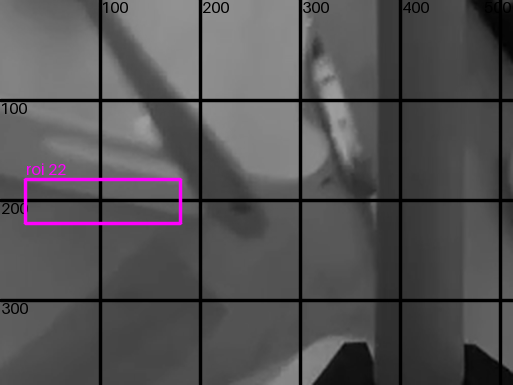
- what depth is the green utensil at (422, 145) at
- 8.2 cm
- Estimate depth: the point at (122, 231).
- 30.3 cm
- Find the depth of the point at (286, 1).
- 32.7 cm
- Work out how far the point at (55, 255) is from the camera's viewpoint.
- 28.7 cm
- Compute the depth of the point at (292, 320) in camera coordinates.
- 32.6 cm
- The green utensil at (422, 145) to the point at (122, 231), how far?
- 23.6 cm
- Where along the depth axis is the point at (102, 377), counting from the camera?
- 27.9 cm
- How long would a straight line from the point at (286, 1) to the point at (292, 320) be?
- 15.5 cm
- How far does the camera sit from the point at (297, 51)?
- 30.5 cm
